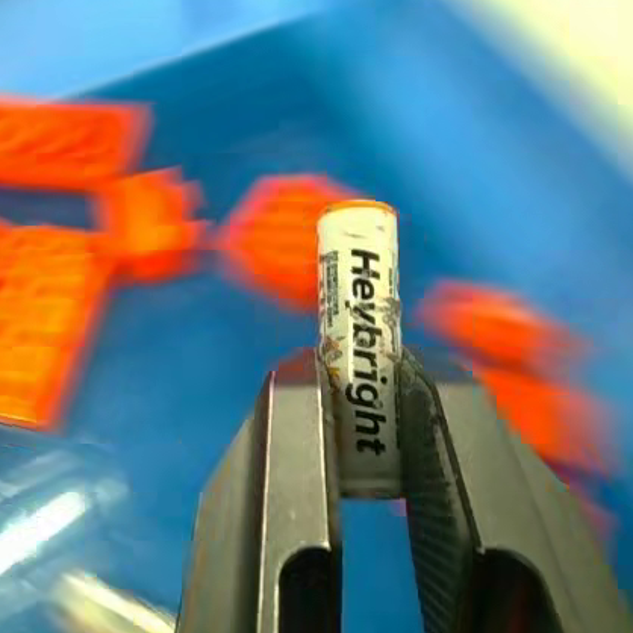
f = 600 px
[request] How long is the battery please in inches?
[reply] 1.9
[request] gripper aperture needed for the battery in inches?
[reply] 0.5
[request] What distance is the battery from the camera at in inches?
[reply] 3.6
